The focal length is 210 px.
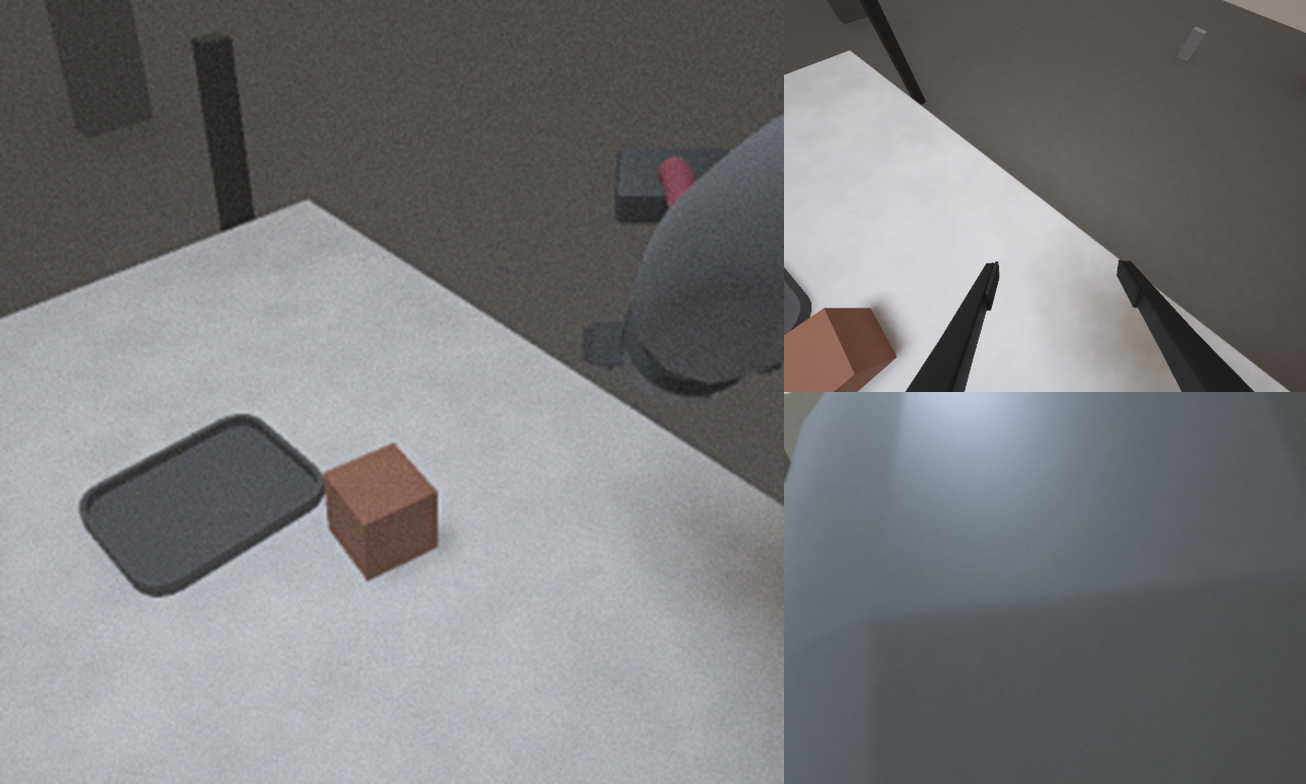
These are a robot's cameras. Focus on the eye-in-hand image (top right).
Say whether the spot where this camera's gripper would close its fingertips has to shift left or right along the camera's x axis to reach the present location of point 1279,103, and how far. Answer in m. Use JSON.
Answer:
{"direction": "right", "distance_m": 2.052}

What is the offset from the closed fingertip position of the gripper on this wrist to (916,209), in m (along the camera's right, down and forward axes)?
(-0.159, -0.022, 0.138)

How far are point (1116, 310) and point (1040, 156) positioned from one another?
119.6 centimetres

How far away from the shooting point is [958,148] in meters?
0.295

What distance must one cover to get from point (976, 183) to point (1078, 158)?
1161 mm

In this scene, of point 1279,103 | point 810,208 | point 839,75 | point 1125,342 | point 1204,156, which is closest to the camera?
point 1125,342

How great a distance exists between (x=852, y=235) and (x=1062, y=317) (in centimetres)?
24.1

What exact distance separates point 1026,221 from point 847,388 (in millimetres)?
189

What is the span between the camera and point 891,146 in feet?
0.941

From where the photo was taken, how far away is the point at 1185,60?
6.649 ft

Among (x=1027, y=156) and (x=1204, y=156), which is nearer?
(x=1027, y=156)

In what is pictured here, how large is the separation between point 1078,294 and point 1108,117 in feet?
5.174

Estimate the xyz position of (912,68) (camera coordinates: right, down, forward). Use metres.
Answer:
(-1.019, -0.980, 1.632)

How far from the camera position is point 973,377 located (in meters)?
0.184

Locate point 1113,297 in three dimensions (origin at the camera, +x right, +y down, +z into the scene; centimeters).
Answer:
(7.2, 10.7, 22.4)

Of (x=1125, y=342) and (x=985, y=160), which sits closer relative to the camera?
(x=1125, y=342)

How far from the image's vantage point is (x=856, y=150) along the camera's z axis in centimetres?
27.9

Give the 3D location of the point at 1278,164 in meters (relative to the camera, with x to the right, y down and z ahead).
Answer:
(1.659, -0.221, 1.505)

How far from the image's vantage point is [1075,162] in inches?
53.26

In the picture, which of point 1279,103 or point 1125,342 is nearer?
point 1125,342

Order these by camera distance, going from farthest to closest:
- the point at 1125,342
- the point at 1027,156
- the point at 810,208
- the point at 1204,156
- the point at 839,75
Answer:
the point at 1204,156 → the point at 1027,156 → the point at 839,75 → the point at 810,208 → the point at 1125,342

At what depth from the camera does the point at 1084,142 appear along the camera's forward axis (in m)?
1.440

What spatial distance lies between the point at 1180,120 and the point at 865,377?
2.013 metres

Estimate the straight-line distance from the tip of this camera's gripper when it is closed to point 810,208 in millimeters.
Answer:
302

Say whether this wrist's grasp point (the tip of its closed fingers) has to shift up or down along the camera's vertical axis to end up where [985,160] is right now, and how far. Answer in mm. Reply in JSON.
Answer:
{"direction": "up", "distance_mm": 86}

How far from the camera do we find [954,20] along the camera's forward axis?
200.7 cm

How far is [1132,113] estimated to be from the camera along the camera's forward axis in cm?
162.3
